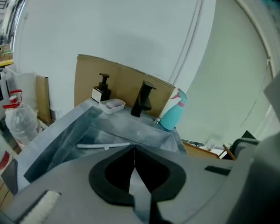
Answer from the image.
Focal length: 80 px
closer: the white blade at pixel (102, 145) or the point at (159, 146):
The white blade at pixel (102, 145)
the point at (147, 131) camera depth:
376 millimetres
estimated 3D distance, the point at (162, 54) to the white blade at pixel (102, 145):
535 millimetres
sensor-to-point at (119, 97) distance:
435 millimetres
